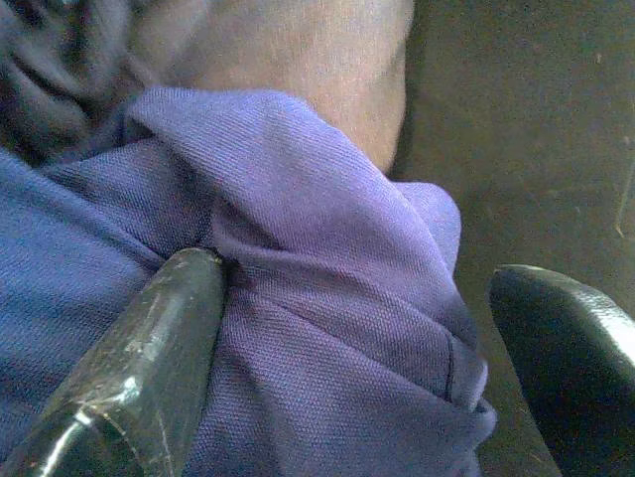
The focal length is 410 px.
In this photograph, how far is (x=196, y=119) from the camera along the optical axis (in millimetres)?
91

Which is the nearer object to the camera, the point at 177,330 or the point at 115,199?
the point at 177,330

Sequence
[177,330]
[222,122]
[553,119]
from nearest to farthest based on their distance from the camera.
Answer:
[177,330]
[222,122]
[553,119]

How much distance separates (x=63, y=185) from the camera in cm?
10.3

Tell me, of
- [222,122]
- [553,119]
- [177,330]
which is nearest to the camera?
[177,330]

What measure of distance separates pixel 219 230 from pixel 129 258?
0.069ft

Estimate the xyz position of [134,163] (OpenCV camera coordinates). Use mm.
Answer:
(-43, -17, 93)

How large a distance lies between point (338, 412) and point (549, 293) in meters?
0.049

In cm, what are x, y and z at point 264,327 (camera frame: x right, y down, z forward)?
(-1.2, 1.9, 8.5)

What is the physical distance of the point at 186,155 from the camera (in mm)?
88

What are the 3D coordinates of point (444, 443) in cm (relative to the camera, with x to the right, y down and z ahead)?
(2.6, 4.3, 8.3)

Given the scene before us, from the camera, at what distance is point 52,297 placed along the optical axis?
0.082 meters

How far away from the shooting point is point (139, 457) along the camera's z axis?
0.199 ft

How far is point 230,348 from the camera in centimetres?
8.5

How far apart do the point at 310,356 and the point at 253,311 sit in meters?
0.016

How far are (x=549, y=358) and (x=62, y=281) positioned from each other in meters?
0.099

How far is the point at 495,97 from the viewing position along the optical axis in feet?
0.592

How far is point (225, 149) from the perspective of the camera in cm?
8.8

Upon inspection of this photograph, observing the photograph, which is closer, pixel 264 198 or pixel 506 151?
pixel 264 198

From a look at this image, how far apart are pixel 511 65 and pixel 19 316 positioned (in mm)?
198

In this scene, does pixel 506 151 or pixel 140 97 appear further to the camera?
pixel 506 151

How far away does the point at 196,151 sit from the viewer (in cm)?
8.8

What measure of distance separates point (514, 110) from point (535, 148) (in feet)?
0.064
